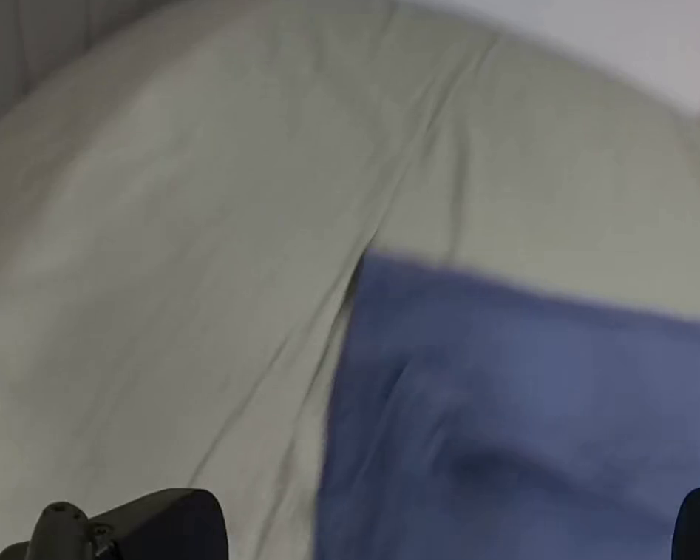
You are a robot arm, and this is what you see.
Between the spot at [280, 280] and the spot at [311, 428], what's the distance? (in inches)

4.5 inches

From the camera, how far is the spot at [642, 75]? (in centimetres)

85.6 centimetres

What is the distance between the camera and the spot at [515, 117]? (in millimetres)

535 millimetres

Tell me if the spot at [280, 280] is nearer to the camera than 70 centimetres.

yes

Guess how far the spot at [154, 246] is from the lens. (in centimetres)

32.3 centimetres

